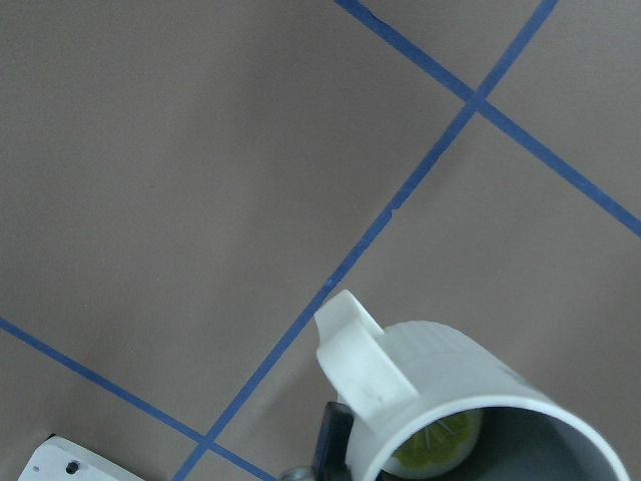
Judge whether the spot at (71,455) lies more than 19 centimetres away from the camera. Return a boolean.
True

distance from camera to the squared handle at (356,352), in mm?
151

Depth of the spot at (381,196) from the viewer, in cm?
37.4

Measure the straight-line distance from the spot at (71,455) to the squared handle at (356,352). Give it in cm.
43.4

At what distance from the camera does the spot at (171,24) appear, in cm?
34.2

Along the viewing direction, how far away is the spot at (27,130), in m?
0.371

